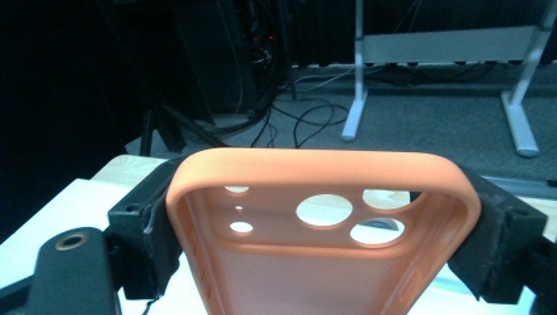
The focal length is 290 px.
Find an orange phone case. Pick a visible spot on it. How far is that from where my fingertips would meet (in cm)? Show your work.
Where the fingertips would meet: at (300, 173), depth ≈ 11.2 cm
Orange phone case: at (281, 264), depth ≈ 9.3 cm
Ahead = object depth − fingertip depth = 9.3 − 11.2 = -1.9 cm
Right of the fingertips ≈ -0.8 cm
Down from the fingertips ≈ 2.9 cm
Total distance = √(ahead² + right² + down²) = √((-1.9)² + (-0.8)² + 2.9²) = 3.6 cm
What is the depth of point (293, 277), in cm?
9.7
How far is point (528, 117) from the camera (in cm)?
136.0
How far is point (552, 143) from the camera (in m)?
1.218
